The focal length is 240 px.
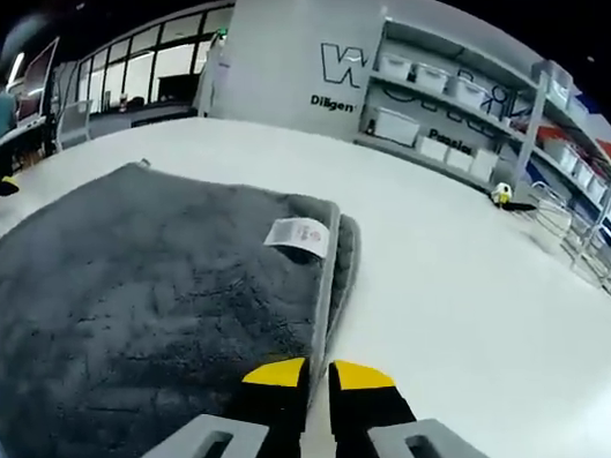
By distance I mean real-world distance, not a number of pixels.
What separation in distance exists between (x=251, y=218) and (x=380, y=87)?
101.01 inches

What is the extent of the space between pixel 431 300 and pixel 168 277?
0.212 m

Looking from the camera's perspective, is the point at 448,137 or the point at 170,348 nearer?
the point at 170,348

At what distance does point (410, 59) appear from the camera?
1.908m

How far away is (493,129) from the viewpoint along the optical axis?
188.4cm

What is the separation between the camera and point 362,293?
18.6 cm

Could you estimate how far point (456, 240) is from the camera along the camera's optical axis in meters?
0.323

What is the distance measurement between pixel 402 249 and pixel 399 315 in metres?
0.109

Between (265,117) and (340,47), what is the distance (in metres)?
1.158

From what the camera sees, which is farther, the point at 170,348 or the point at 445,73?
the point at 445,73

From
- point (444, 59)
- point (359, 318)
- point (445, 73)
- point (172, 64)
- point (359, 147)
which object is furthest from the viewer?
point (172, 64)

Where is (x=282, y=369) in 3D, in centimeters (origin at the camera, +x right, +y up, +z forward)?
(-1.0, -5.7, 8.7)

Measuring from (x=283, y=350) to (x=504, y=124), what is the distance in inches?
102.36

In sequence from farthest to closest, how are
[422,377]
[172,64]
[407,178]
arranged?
1. [172,64]
2. [407,178]
3. [422,377]

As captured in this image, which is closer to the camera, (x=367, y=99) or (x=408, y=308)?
(x=408, y=308)

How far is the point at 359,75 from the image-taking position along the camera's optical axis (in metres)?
2.163

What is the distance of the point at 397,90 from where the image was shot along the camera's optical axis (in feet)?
6.904

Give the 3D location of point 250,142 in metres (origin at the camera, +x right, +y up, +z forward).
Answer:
(-0.148, 0.233, 0.612)

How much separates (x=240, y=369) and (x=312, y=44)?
288.7 cm

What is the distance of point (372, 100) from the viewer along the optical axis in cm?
223.2

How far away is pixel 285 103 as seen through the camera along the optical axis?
245.0cm

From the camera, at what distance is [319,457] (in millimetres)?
76

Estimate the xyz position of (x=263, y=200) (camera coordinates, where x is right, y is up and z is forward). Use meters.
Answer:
(-0.040, 0.028, 0.230)
